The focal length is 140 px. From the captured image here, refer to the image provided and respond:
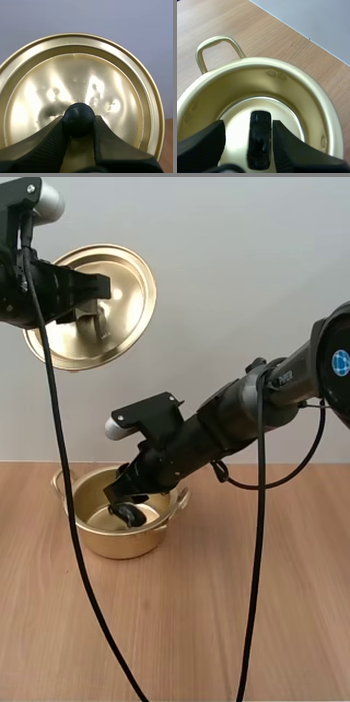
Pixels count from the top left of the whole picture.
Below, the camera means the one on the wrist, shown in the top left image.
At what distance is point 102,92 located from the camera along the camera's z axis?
142 mm

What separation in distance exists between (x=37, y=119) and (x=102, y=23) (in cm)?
20.1

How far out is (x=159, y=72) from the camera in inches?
16.10

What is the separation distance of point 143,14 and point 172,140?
521 millimetres

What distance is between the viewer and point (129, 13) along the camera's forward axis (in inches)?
10.14

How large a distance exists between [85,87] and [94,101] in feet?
0.06

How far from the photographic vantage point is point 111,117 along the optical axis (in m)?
0.14

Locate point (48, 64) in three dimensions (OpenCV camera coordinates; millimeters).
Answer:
(-38, -22, 143)

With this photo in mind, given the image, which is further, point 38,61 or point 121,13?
point 121,13

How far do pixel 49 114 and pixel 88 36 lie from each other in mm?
86

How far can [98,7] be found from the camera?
0.23 meters

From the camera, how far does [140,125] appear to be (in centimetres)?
13.9

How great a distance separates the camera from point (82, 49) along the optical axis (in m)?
0.14

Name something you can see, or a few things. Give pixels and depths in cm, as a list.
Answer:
- gold lid (70, 79): 14.2 cm

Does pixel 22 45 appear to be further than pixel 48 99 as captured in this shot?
Yes

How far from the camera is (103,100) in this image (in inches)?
5.55

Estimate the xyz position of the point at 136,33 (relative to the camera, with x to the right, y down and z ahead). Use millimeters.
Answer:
(108, -114, 293)

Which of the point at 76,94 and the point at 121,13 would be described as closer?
the point at 76,94
